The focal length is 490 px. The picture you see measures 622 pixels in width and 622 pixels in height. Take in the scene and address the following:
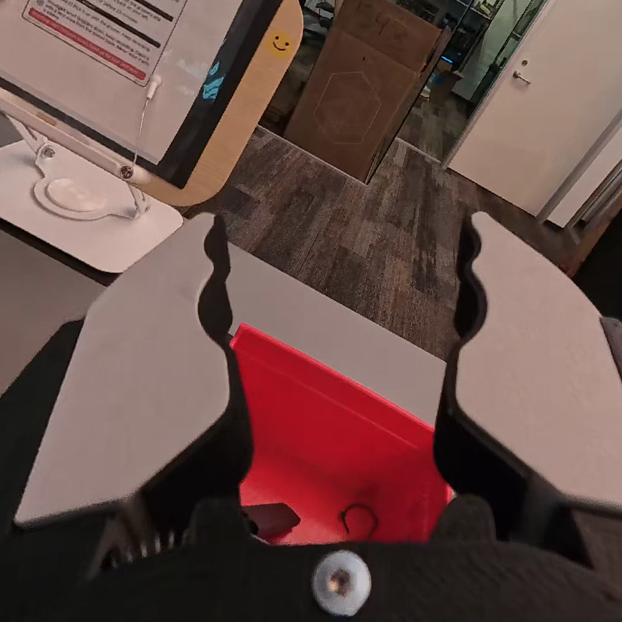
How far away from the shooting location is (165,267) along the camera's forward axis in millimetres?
106

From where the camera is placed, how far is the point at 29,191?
58.0cm

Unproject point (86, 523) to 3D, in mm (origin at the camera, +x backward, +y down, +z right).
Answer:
(-66, 25, -27)

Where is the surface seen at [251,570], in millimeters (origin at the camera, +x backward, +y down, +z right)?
(-56, 26, -6)

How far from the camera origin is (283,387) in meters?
0.45

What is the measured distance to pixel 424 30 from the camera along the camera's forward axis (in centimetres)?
231.7

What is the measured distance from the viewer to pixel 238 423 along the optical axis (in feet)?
0.26

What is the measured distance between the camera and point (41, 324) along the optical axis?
0.48 meters

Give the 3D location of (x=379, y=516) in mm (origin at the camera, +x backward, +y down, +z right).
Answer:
(-478, 182, 67)

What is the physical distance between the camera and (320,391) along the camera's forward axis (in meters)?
0.45

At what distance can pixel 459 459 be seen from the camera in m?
0.07

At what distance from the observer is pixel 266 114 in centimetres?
286.8
